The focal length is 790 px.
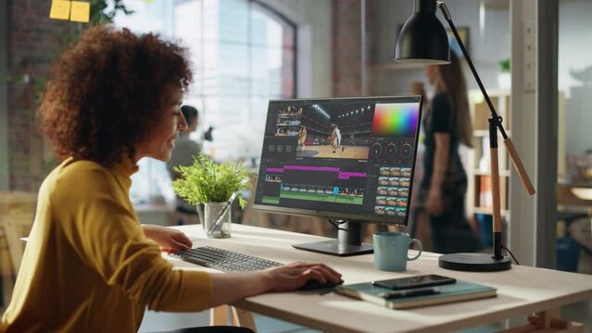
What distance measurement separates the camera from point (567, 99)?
3.18 m

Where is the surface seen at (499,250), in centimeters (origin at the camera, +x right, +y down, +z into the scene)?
(54, 22, 211)

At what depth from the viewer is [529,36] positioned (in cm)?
322

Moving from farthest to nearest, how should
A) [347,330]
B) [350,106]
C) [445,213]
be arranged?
[445,213]
[350,106]
[347,330]

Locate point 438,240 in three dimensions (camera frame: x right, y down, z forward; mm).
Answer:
(708, 370, 3941)

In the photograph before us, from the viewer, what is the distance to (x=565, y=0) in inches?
124

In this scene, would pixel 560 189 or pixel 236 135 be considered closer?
pixel 560 189

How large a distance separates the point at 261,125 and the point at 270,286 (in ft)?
8.20

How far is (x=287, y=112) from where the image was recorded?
252cm

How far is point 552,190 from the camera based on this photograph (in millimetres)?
3221

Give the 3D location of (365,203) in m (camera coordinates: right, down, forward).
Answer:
(0.19, 0.10, 2.22)

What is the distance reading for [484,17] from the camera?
3547mm

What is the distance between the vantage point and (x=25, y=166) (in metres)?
3.71

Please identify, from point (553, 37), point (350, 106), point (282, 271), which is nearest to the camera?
point (282, 271)

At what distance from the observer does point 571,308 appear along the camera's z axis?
3.31 m

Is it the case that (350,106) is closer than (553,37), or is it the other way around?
(350,106)

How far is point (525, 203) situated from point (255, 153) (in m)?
1.48

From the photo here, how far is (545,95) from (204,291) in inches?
80.3

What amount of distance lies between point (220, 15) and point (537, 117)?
5.66 ft

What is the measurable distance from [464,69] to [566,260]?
1007mm

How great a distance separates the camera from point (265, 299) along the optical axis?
1690 mm

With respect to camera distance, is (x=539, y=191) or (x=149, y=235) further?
(x=539, y=191)

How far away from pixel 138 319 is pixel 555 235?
198 cm
